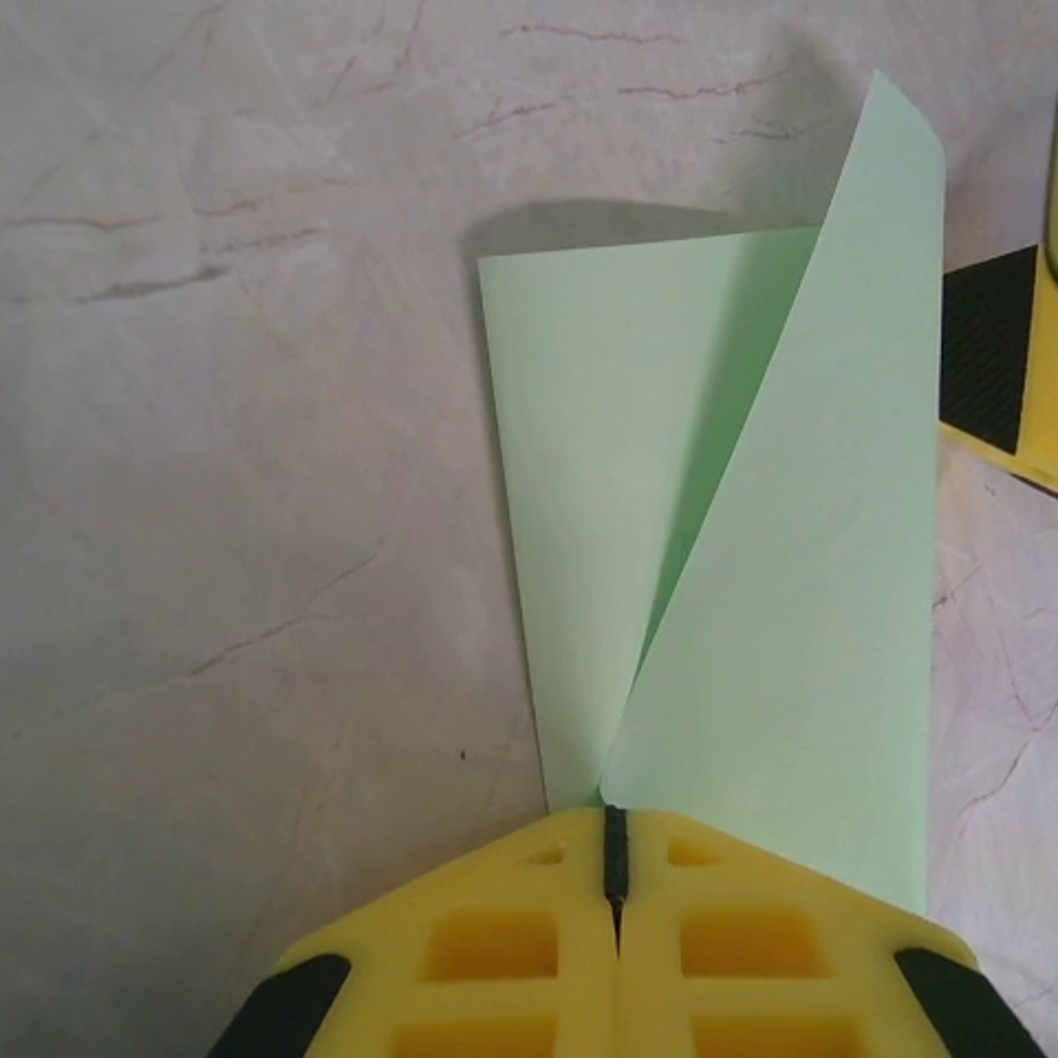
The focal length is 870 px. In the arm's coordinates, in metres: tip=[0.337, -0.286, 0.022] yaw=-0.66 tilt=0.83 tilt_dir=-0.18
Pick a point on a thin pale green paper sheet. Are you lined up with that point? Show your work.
Thin pale green paper sheet: at (728, 638)
Spot straight below the gripper: (593, 847)
Offset right in the picture: about 0.015 m
Offset up in the picture: about 0.023 m
Picture right, in the arm's axes = (cos(yaw), sin(yaw)) = (cos(-0.66), sin(-0.66)) = (0.790, -0.613)
Picture up, in the arm's axes = (-sin(yaw), cos(yaw)) = (0.613, 0.790)
Move = offset right * picture right + offset up * picture up = 0.015 * (0.790, -0.613) + 0.023 * (0.613, 0.790) = (0.026, 0.009) m
Target = tip + move = (0.337, -0.286) + (0.026, 0.009) = (0.363, -0.277) m
Length of the move = sqrt(0.026^2 + 0.009^2) = 0.028 m
Lined up (within 0.02 m)? 0.028 >= 0.02, so no
